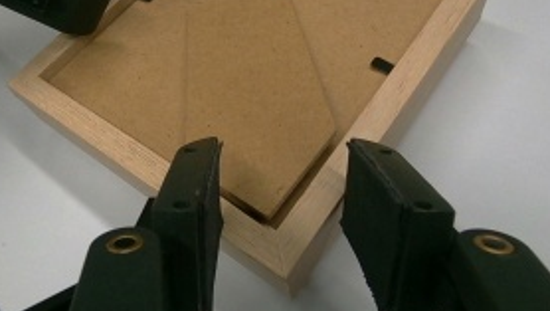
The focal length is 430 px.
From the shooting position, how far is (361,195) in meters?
0.085

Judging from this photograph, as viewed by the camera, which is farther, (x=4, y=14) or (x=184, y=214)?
(x=4, y=14)

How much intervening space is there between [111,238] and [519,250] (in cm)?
6.0

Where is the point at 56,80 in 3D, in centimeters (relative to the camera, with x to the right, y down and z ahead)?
(-7.9, -2.7, 15.0)

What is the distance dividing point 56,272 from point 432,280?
4.86 inches

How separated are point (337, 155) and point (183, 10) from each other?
8.8cm

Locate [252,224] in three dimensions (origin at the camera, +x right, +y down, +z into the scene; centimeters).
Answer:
(-0.6, 1.8, 11.0)

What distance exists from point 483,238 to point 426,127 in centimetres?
9.0

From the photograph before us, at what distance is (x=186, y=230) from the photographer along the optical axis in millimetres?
67

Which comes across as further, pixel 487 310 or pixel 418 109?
pixel 418 109

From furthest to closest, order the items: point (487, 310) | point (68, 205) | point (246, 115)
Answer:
point (68, 205)
point (246, 115)
point (487, 310)

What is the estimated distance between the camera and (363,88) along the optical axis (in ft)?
0.433

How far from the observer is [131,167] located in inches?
4.94

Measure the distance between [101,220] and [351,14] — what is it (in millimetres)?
111

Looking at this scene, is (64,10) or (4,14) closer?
(64,10)

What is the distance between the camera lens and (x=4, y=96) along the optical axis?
7.17 inches

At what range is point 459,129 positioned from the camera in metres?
0.148

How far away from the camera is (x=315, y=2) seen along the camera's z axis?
151 millimetres

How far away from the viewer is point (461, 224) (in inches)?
5.22

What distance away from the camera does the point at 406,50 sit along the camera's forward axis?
13.6cm

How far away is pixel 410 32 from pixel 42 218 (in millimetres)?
142

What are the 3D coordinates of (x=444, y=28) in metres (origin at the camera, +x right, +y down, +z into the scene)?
(0.051, -0.039, 0.134)

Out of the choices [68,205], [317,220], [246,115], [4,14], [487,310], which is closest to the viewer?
[487,310]
